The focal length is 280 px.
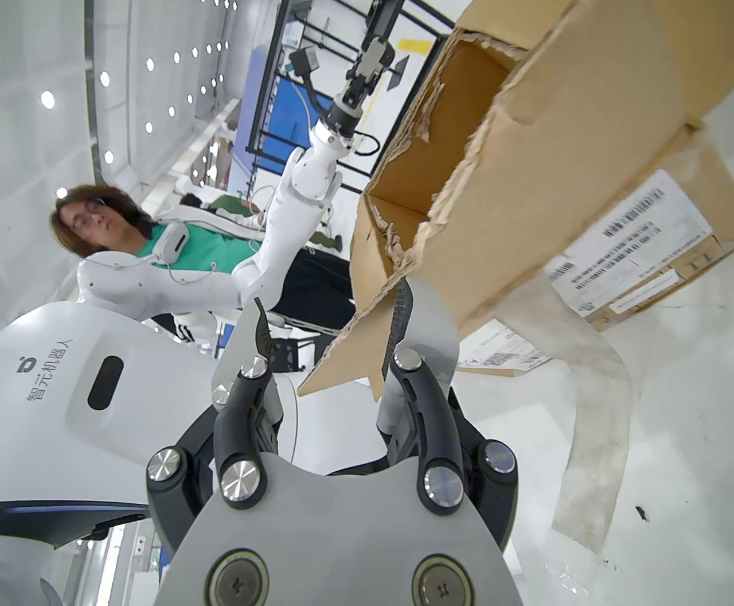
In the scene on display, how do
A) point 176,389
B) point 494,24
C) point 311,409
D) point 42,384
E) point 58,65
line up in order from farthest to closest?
point 58,65, point 311,409, point 176,389, point 42,384, point 494,24

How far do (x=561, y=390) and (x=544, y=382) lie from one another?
1.9cm

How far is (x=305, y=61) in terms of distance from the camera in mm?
413

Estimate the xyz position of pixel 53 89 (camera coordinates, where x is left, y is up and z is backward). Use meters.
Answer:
(2.950, 2.145, -2.563)

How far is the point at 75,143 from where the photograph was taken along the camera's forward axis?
3.070 m

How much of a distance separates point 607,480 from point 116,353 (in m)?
0.547

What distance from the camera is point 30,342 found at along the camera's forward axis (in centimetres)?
31.7

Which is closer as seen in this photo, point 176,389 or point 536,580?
point 536,580

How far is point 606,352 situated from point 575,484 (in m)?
0.134

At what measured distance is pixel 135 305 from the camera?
51.4cm

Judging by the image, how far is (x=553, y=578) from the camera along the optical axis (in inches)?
9.36

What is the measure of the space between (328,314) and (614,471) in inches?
34.20

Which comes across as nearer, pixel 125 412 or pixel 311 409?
pixel 125 412

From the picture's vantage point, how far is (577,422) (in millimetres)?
256

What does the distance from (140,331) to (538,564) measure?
552 mm

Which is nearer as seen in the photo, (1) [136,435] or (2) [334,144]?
(1) [136,435]

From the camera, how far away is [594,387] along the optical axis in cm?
24.6

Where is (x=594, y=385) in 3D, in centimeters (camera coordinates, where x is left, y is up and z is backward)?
(-24.1, -8.3, -24.6)

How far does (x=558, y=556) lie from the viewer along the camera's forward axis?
240 mm

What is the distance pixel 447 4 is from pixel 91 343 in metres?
2.806

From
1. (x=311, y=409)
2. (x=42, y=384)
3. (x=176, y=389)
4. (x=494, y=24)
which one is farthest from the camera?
(x=311, y=409)

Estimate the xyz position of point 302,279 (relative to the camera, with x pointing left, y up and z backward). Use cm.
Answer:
(15.9, 6.4, -99.7)

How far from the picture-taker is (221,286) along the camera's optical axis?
627 millimetres
